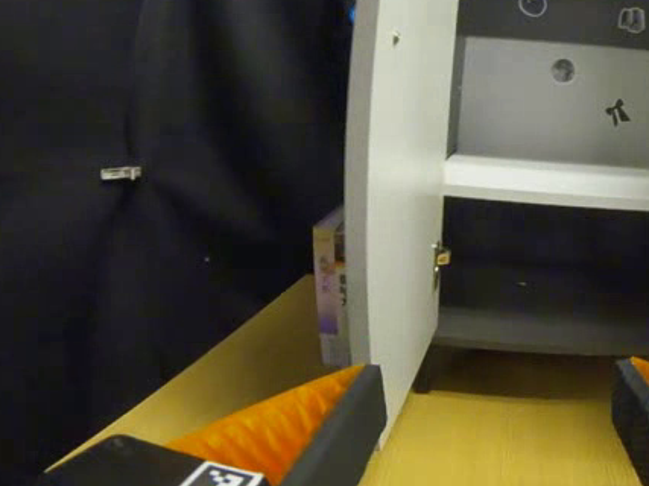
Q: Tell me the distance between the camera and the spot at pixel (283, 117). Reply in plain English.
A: About 1.023 m from the camera.
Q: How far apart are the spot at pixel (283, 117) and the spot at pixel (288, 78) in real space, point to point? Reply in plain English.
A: Approximately 0.096 m.
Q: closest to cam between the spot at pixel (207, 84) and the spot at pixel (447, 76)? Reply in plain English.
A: The spot at pixel (447, 76), I think.
